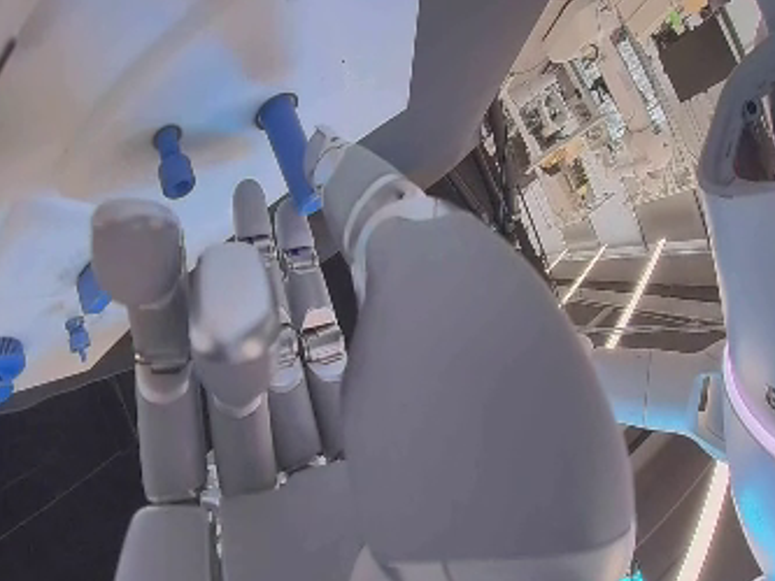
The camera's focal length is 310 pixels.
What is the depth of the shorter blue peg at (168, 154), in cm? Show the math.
True size ≈ 2.3 cm
Edge pixels: (161, 129), (182, 196)
Size in the image = √((182 − 161)² + (196 − 129)²) = 70 px
Distance from the camera = focal length × true size ÷ size in the image = 310 × 2.3 ÷ 70 = 10.2 cm
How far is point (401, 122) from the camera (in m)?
0.268
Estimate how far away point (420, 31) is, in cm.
16.2
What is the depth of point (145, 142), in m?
0.098
